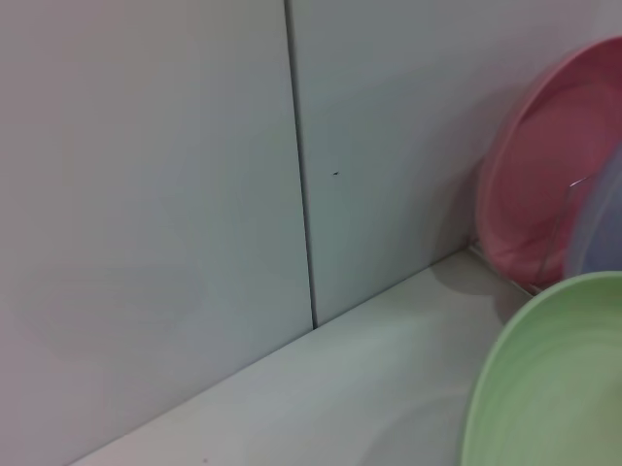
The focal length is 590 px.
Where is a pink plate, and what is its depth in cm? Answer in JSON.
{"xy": [545, 176], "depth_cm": 47.9}
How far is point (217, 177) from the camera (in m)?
0.358
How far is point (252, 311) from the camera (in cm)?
43.4
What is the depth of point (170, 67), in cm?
30.8
